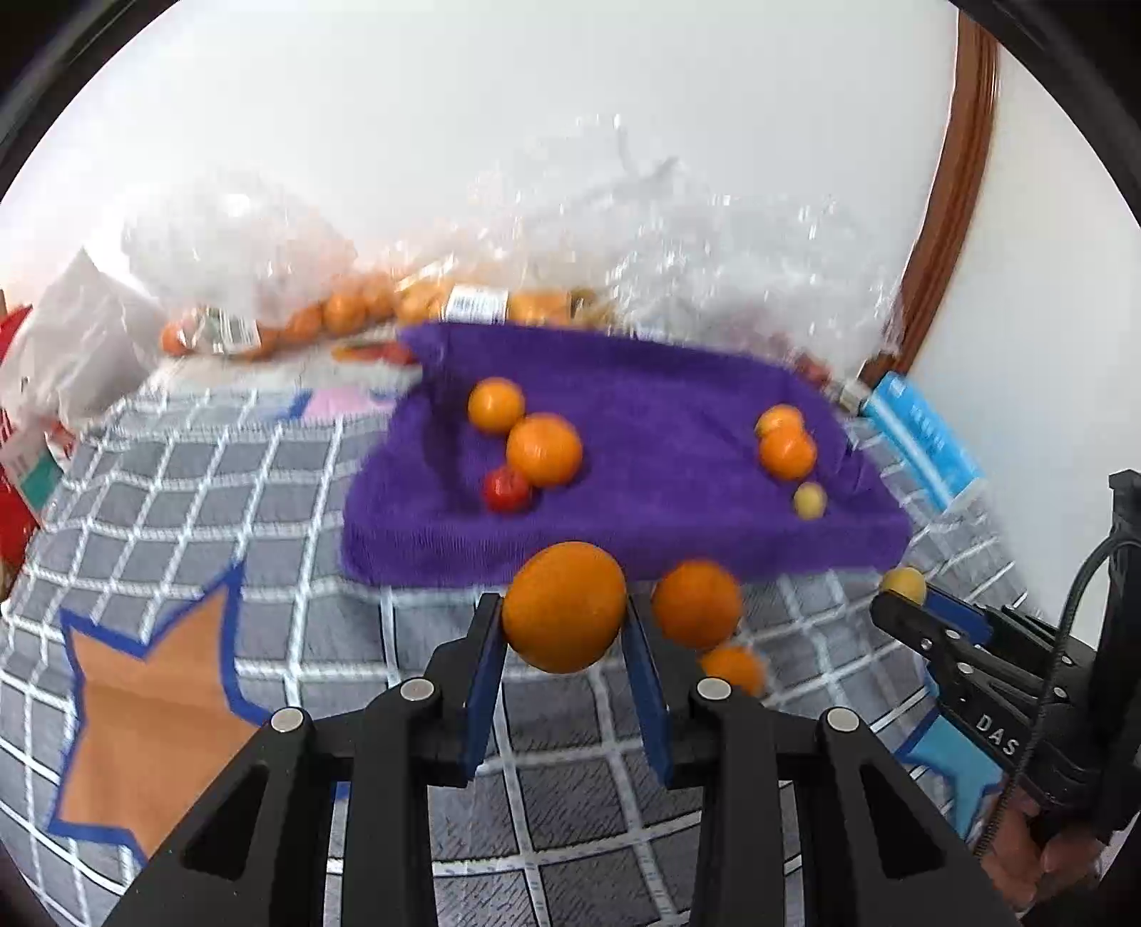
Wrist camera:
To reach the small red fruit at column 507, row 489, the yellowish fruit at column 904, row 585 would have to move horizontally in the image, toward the left.
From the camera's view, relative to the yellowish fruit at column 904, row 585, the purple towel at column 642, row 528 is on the left.
